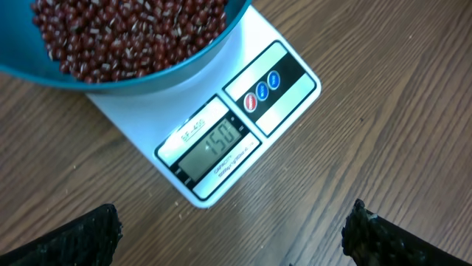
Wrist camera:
Say whether the arm needs to shift left or right to align with the bowl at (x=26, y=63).
left
How far sideways must you move the gripper to be aligned with the display? Report lengths in centimeters.
2.2 cm to the left
Estimate how far the scale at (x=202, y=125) sits to the left or right of the gripper tips. Report lengths in centimeters.
2.7 cm to the left
If I want the jaws centered on the bowl vertically in the wrist view, how far up or down do I go? Report lengths in centimeters.
4.9 cm up
Moving forward 24 cm along where it's aimed, does the hand stay short of the scale? True or false?
false
Please estimate how far the bowl lies ahead of the gripper tips along its pointing axis. Report lengths in centimeters.
about 6.8 cm
